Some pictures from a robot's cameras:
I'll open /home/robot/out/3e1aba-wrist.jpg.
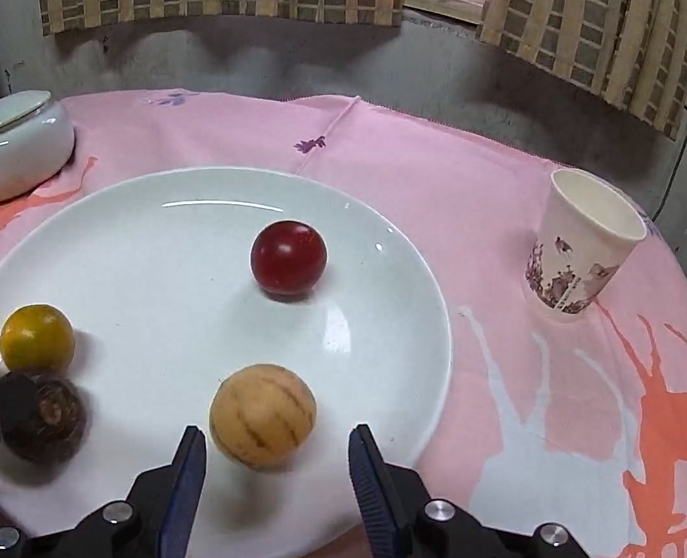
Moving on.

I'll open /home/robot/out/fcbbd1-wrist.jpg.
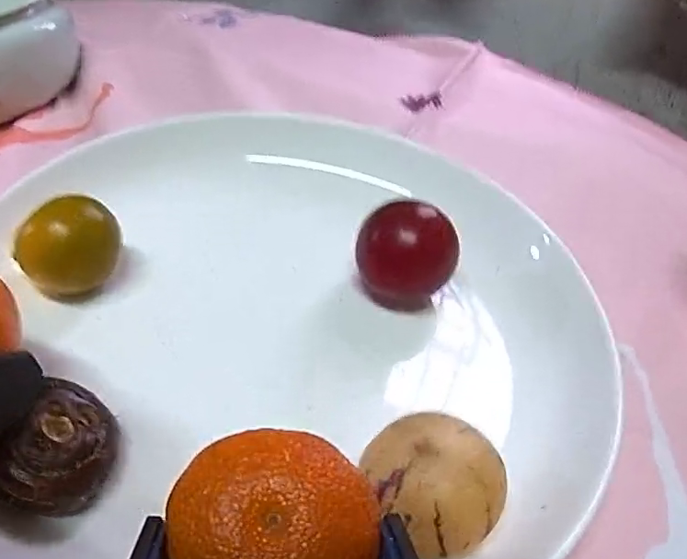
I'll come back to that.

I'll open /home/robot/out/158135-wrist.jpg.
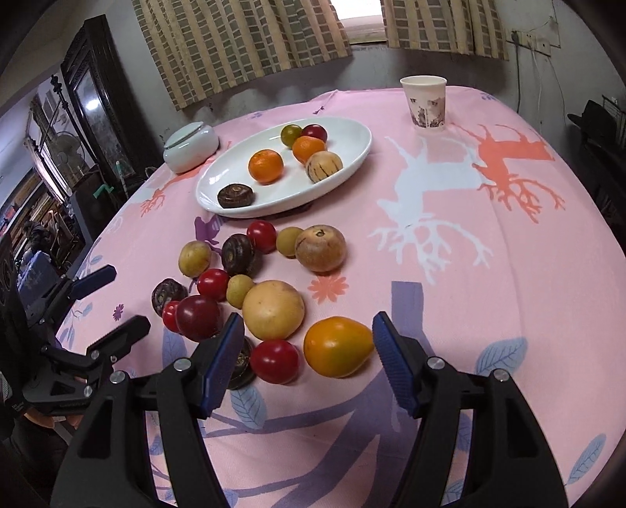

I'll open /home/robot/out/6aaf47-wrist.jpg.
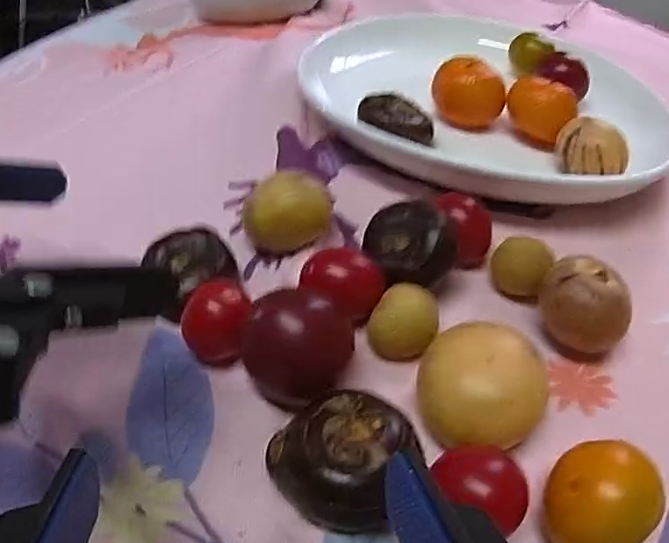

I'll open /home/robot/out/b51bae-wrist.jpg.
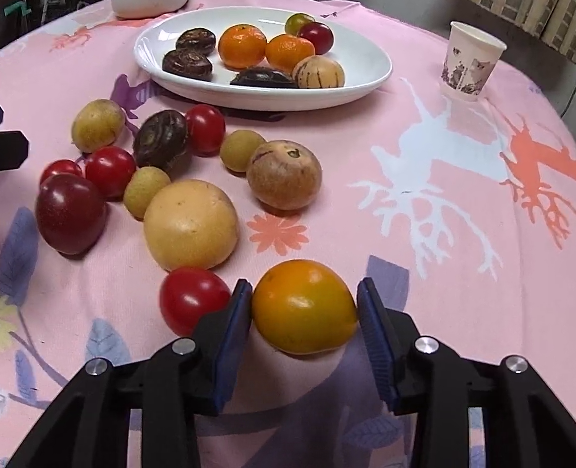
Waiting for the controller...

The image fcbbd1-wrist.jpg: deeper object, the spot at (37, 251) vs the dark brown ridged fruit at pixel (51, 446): the spot at (37, 251)
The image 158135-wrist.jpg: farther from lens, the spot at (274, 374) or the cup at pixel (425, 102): the cup at pixel (425, 102)
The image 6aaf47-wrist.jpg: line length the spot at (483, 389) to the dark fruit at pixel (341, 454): 50 millimetres
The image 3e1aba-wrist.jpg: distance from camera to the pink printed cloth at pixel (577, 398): 195 millimetres
